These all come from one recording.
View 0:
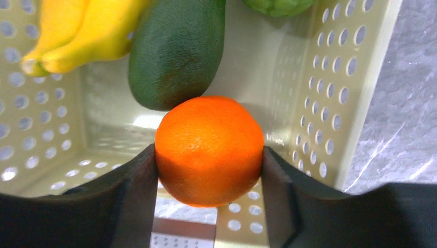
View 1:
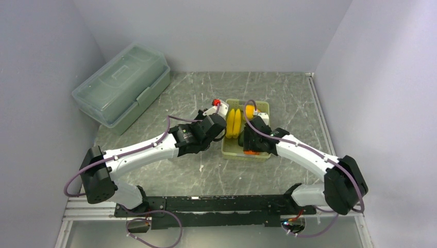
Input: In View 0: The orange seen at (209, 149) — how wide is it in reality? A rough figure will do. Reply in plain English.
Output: roughly 6 cm
